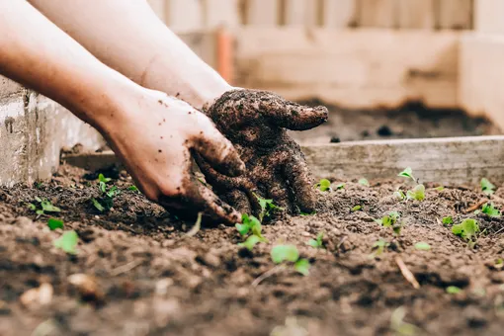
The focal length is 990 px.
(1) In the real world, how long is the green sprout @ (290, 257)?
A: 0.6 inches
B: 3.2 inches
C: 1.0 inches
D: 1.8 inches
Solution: D
